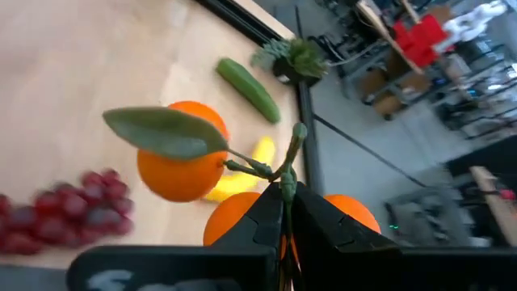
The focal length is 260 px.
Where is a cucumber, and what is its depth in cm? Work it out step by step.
Location: (247, 89)
Opposite edges: (220, 60), (279, 116)
Apparent span = √((279 - 220)² + (116 - 60)²) = 81 px
Real span ≈ 15.6 cm
Depth = focal length × real span / apparent span = 260 × 15.6 / 81 = 50.1 cm
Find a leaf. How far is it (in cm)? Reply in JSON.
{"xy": [166, 132], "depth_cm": 9.9}
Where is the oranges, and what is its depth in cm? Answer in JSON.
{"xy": [182, 158], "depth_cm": 10.2}
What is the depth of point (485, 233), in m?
2.115
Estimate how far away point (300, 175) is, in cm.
51.0
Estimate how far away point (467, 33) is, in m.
2.612
